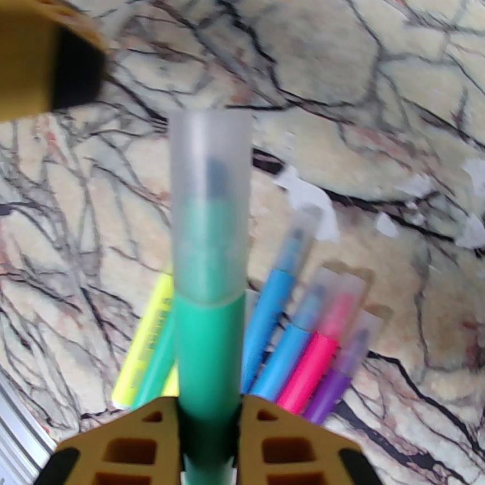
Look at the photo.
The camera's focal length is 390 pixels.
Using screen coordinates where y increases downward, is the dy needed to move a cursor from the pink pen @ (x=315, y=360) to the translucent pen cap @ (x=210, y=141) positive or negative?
negative
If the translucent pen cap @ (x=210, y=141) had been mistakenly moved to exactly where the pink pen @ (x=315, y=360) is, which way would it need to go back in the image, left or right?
left
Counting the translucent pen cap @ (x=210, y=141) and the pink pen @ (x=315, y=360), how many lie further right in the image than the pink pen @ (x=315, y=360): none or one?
none
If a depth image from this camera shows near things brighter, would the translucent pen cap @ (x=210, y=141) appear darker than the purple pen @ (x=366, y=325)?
no
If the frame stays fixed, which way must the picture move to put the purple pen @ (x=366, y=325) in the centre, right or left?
left
